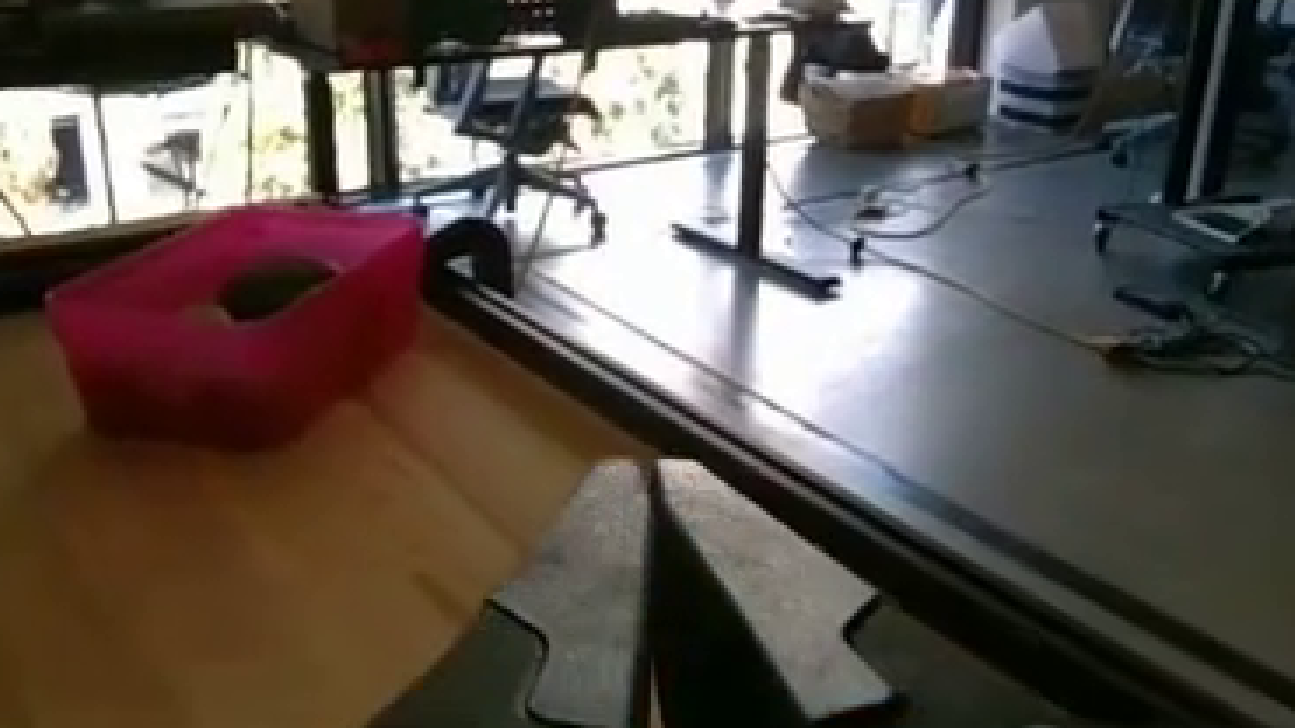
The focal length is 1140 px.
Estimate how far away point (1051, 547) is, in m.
2.05
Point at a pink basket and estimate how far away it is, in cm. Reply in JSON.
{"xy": [190, 379], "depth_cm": 51.7}
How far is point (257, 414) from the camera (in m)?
0.52
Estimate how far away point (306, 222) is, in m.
0.67
